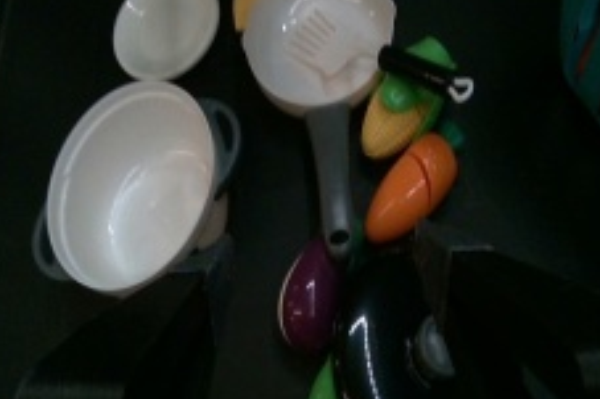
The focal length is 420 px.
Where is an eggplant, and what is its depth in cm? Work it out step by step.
Location: (313, 297)
Endpoints: (280, 288), (337, 300)
Span in the image = √((337 − 280)² + (300 − 288)²) = 58 px
Physical span ≈ 3.8 cm
Distance = focal length × physical span / span in the image = 420 × 3.8 / 58 = 27.5 cm
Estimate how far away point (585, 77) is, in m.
0.292
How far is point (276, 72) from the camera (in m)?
0.340
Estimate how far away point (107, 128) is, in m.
0.305
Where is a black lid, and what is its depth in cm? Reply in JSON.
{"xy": [411, 376], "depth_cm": 23.0}
